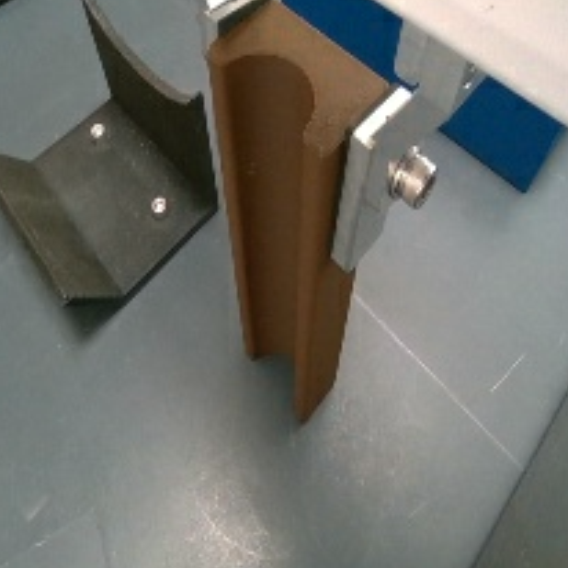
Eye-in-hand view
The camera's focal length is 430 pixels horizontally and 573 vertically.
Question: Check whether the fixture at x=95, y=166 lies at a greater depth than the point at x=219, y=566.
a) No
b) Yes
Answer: b) Yes

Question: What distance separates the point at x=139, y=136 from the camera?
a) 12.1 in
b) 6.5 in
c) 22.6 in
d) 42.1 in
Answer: a) 12.1 in

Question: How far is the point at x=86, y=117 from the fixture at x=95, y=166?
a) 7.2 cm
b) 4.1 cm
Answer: b) 4.1 cm

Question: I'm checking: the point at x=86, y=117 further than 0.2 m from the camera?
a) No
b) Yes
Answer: b) Yes

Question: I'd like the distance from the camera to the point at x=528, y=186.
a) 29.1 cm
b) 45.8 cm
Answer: a) 29.1 cm

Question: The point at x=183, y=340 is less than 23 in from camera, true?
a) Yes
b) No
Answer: a) Yes

